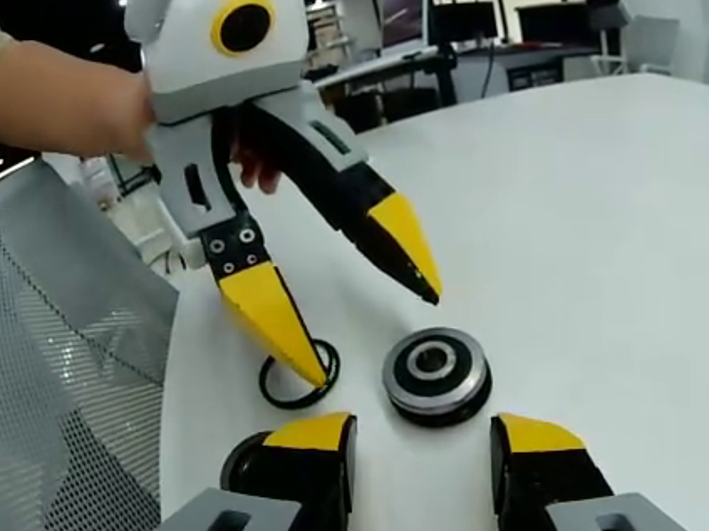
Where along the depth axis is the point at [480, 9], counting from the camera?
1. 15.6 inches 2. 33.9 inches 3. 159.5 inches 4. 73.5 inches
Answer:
4.
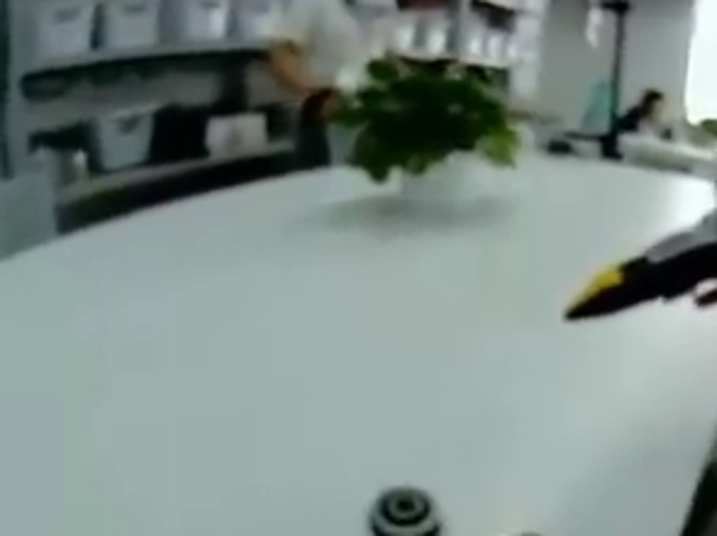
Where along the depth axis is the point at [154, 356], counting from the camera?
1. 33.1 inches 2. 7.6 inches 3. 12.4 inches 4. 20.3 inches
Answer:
4.
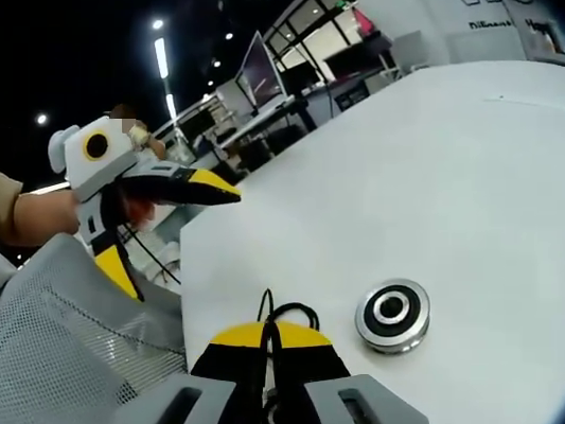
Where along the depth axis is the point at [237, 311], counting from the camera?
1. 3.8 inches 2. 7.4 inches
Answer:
2.
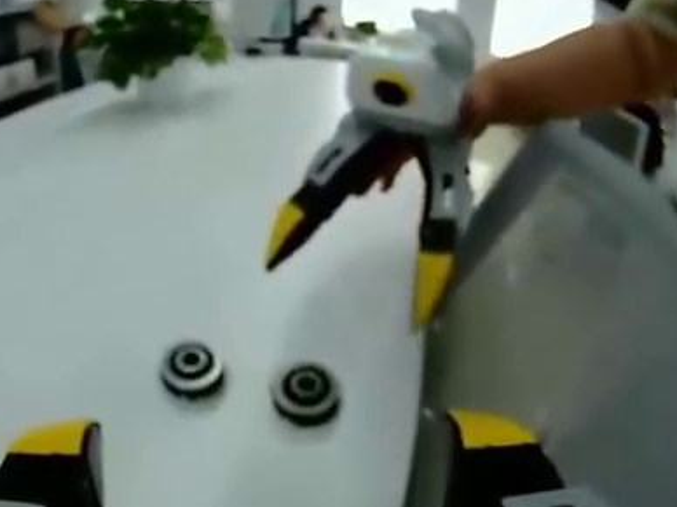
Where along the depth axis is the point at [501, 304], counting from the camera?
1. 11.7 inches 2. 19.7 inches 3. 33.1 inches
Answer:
1.
